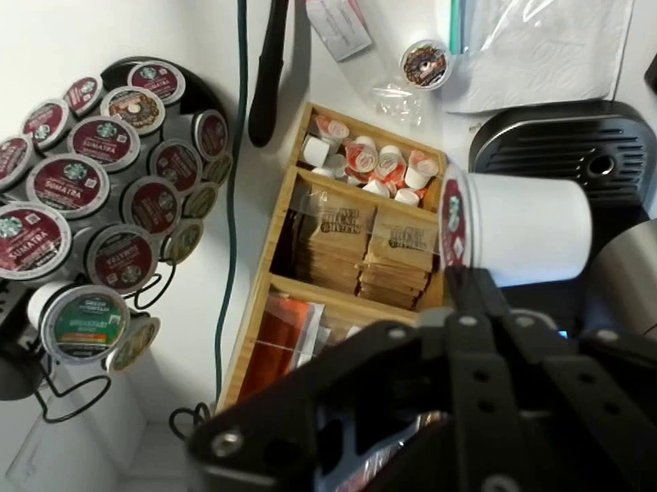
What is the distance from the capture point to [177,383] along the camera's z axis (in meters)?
0.98

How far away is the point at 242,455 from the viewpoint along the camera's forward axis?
0.278 ft

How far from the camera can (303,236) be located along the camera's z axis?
458 millimetres

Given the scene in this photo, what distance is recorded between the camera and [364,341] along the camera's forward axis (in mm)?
117

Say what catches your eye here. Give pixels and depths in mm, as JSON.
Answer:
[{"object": "capsule rack", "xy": [73, 180], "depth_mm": 374}, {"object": "white capsule", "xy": [528, 229], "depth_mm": 165}]

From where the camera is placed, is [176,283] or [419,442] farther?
[176,283]

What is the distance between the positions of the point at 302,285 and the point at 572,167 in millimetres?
359

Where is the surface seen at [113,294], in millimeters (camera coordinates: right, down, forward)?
(-136, 31, 334)

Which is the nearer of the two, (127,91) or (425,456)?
(425,456)

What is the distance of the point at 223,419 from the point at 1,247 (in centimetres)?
29.2

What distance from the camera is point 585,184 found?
0.55 meters

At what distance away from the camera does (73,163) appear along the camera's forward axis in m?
0.38

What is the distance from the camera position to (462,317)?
126 millimetres

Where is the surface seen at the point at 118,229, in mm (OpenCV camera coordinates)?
(-145, -12, 365)

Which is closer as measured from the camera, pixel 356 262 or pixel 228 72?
pixel 356 262

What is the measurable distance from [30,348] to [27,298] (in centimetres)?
3.4

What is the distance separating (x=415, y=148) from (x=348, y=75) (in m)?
0.11

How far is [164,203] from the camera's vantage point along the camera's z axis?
0.42m
